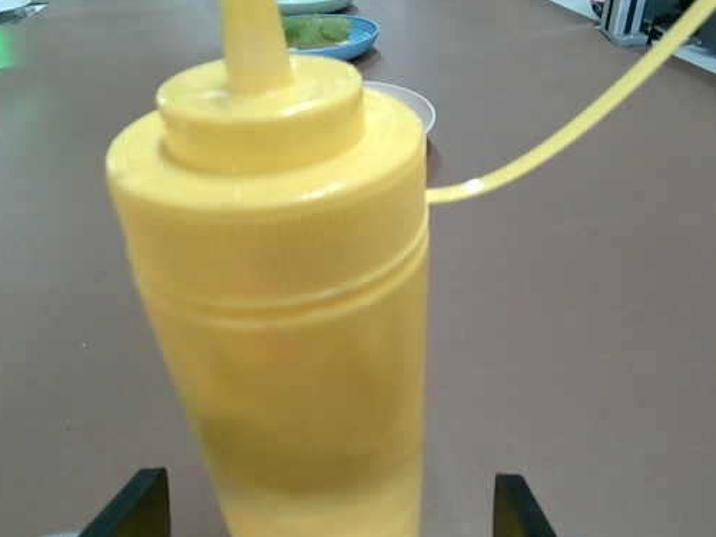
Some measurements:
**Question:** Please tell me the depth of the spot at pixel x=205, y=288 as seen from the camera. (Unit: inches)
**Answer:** 3.6 in.

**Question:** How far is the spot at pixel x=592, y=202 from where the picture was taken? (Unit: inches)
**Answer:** 15.4 in.

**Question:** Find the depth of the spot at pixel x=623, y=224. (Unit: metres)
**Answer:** 0.367 m.

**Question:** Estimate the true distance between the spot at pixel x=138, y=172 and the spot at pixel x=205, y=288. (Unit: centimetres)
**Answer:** 2.2 cm.

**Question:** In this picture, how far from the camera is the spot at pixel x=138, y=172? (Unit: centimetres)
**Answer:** 9.2 cm.

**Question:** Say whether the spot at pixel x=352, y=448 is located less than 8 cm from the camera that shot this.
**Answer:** No.

